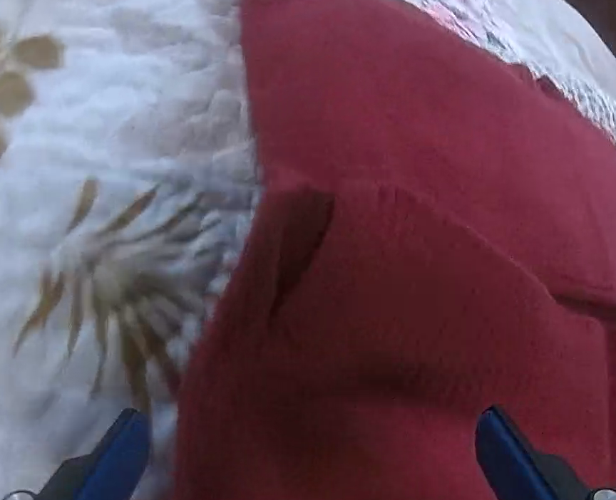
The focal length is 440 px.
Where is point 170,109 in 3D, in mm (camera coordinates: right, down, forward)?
(-61, -64, 182)

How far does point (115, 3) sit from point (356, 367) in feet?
0.659

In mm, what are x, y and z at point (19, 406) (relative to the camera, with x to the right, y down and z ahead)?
(-101, 52, 121)

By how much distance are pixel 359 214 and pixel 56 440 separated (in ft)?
0.452

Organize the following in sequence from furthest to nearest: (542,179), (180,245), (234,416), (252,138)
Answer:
1. (542,179)
2. (252,138)
3. (180,245)
4. (234,416)

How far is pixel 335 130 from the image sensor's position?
0.190m

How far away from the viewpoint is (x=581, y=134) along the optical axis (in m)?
0.313

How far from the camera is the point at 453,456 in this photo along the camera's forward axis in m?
0.155

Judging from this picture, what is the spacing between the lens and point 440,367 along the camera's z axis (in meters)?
0.161

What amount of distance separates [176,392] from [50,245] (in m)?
0.072

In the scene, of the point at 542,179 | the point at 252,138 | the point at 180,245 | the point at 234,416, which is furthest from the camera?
the point at 542,179

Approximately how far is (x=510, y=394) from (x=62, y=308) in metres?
0.186

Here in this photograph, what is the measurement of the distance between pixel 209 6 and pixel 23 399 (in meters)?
0.205

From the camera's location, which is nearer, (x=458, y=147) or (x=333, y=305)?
(x=333, y=305)

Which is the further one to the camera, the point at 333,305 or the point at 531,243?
the point at 531,243

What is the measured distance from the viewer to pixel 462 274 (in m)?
0.171

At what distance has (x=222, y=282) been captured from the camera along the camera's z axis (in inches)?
6.84

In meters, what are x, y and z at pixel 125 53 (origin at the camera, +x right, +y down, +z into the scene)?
(-0.084, -0.092, 0.176)

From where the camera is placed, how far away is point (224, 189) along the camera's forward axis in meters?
0.189

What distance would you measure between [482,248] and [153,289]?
0.440 feet

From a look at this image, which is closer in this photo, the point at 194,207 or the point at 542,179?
the point at 194,207

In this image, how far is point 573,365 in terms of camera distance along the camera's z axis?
197 mm

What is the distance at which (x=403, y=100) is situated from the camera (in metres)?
0.210
